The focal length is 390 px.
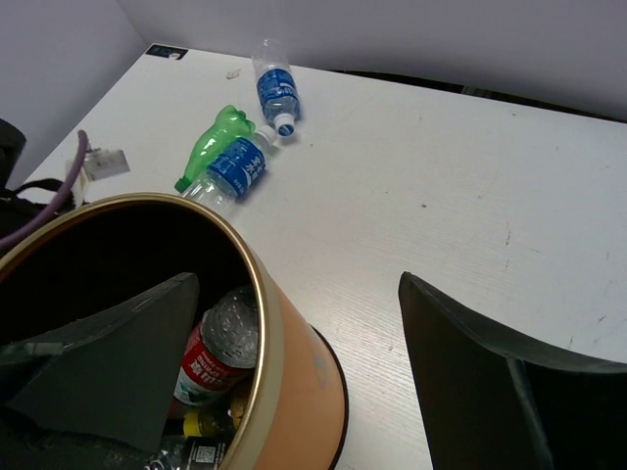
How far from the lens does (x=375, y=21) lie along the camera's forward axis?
0.595m

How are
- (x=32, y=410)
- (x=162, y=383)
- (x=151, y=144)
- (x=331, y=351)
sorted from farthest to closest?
(x=151, y=144) > (x=331, y=351) > (x=162, y=383) > (x=32, y=410)

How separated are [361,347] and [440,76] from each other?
1.505 ft

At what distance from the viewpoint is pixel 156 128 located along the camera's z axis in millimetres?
714

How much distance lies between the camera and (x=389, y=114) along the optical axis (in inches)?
24.01

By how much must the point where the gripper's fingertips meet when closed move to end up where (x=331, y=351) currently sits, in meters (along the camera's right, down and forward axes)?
(0.027, 0.112, 0.297)

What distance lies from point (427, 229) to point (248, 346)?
0.292m

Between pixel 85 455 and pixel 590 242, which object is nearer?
pixel 85 455

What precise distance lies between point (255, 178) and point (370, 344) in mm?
311

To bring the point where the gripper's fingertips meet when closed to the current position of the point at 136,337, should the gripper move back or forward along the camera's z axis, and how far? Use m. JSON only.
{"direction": "back", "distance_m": 0.053}

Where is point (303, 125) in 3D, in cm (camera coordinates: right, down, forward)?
(-1.8, -19.1, 63.7)

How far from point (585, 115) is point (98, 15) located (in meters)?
0.911

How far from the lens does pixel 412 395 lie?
1.341 ft

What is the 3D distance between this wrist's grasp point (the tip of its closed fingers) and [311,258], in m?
0.365

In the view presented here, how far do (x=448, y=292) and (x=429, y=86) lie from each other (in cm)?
37.8

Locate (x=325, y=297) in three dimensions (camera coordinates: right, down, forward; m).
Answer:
(0.015, 0.071, 0.483)

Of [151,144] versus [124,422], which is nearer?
[124,422]

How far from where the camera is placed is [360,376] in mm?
429

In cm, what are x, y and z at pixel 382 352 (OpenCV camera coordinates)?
(7.8, 12.8, 43.6)

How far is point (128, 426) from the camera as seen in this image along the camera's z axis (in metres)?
0.093

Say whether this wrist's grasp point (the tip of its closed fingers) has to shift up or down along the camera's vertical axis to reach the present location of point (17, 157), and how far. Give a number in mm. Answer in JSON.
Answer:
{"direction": "up", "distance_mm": 87}

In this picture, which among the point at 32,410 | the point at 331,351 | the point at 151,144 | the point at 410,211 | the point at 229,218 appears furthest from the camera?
the point at 151,144

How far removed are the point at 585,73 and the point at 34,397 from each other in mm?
656

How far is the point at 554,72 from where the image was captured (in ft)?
1.736

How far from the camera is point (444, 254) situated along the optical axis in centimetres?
47.8

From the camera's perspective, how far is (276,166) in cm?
60.5

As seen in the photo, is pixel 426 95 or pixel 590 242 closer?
pixel 590 242
